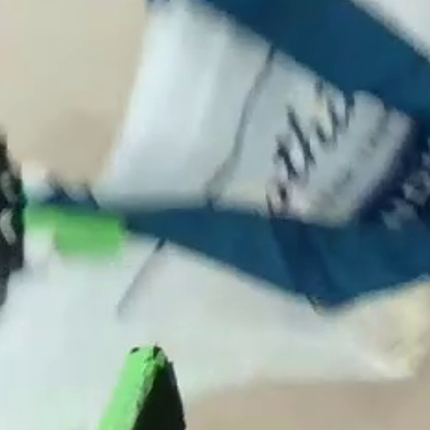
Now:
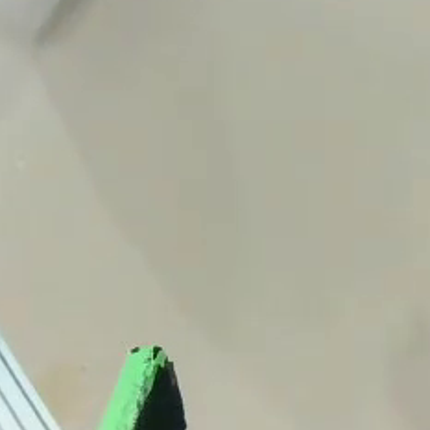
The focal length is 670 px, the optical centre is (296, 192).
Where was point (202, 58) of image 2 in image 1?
hidden
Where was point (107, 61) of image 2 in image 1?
hidden
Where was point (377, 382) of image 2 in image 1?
out of view
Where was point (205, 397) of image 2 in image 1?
out of view
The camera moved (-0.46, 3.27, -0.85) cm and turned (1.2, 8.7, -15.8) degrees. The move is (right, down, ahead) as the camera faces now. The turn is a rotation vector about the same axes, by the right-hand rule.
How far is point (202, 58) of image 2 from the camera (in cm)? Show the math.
Match in image 1: hidden, so can't triangulate
Depth ~ 53.3 cm
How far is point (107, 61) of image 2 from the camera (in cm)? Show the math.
Match in image 1: hidden, so can't triangulate
Depth ~ 56.2 cm
